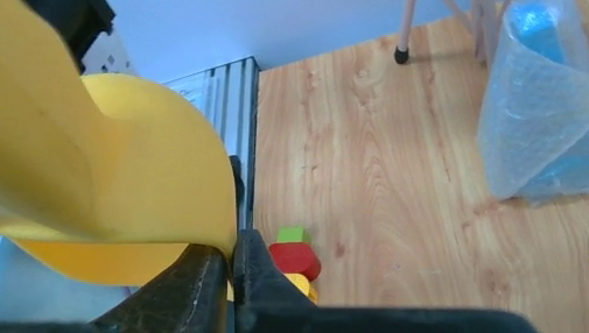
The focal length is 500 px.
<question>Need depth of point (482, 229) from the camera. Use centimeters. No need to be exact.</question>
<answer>roughly 56 cm</answer>
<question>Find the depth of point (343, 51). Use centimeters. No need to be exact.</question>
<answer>roughly 79 cm</answer>
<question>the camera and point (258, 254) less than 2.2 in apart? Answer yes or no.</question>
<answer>no</answer>
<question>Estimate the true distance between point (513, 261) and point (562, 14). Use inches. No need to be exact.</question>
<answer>roughly 10 in</answer>
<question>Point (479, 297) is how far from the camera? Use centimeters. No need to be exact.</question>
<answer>roughly 52 cm</answer>
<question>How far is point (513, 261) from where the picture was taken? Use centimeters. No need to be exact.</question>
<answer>roughly 53 cm</answer>
